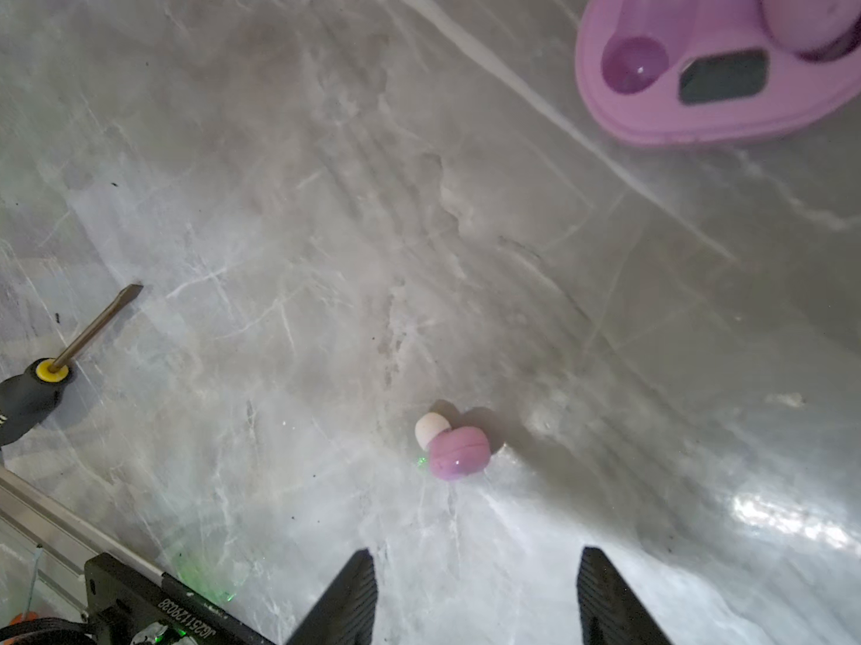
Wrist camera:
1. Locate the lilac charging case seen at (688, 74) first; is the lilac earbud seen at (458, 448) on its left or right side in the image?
left
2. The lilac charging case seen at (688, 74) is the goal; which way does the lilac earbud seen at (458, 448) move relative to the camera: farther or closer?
closer
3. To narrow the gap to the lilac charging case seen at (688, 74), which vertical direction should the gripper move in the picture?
up
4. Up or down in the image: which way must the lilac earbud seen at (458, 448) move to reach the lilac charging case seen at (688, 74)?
up
